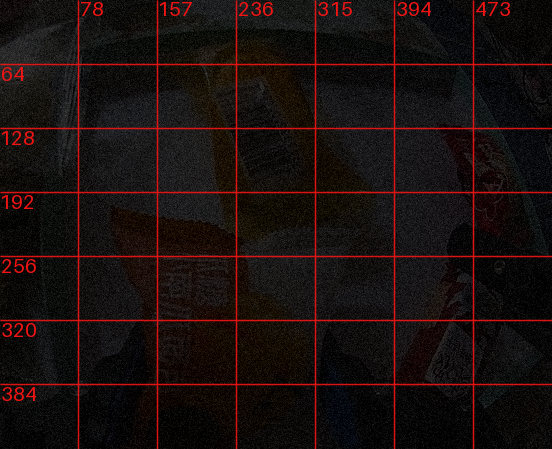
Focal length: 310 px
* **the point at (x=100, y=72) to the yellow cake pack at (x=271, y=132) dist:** 11 centimeters
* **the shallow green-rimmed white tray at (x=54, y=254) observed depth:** 10 centimeters
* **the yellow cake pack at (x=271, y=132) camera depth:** 12 centimeters
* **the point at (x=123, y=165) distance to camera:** 14 centimeters
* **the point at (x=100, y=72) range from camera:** 14 centimeters
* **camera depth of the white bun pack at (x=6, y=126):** 8 centimeters
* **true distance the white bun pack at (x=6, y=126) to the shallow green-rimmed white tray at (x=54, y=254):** 6 centimeters
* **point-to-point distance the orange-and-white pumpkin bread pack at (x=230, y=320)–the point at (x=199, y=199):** 8 centimeters
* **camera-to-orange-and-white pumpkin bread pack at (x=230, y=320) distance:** 8 centimeters
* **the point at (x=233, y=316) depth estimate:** 8 centimeters
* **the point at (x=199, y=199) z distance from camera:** 15 centimeters
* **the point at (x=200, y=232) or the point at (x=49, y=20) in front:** the point at (x=200, y=232)
